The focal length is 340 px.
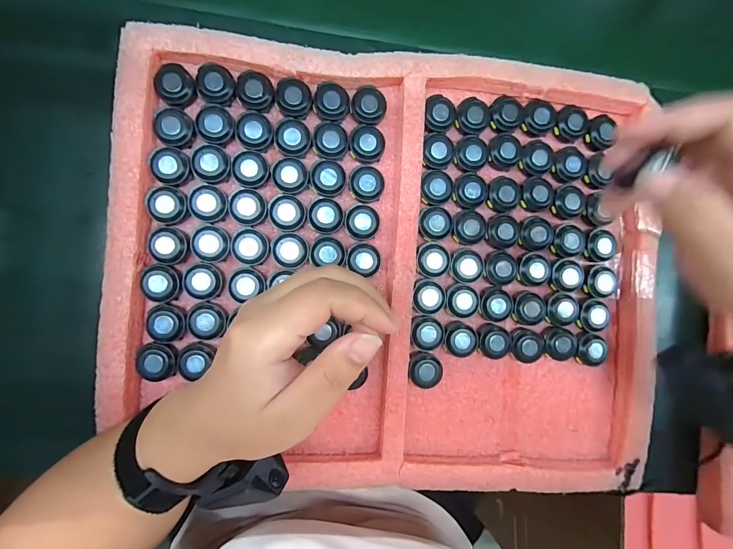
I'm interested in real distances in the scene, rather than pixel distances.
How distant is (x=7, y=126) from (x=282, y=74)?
0.292 metres

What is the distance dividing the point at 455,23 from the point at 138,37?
0.960 metres

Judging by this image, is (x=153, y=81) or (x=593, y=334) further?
(x=593, y=334)

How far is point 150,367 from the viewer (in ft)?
0.869

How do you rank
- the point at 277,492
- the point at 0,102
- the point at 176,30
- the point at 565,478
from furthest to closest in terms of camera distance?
the point at 0,102 > the point at 565,478 > the point at 176,30 > the point at 277,492

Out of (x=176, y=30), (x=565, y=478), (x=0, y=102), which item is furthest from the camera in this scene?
(x=0, y=102)

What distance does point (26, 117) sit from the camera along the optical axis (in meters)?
0.351

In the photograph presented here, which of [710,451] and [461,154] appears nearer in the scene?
[461,154]

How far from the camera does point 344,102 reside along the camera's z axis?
282 millimetres

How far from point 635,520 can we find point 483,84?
0.809m

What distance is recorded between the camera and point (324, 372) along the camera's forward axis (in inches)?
5.91

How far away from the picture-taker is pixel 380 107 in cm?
28.5

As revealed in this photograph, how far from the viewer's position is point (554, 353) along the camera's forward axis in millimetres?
302

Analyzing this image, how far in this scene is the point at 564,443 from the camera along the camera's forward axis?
0.316 meters

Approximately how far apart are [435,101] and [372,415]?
0.273 metres

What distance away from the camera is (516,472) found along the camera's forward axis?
297mm

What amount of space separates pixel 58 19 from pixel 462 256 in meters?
0.489

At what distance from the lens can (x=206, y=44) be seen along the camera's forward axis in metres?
0.265

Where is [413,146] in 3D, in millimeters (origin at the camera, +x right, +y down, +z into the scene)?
(39, -107, 286)

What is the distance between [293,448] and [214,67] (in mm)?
315

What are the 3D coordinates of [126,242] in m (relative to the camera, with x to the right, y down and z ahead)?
(-0.182, -0.024, 0.259)

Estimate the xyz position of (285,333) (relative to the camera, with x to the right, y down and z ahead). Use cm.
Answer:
(-3.5, 2.6, 14.8)

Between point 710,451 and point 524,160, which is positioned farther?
point 710,451
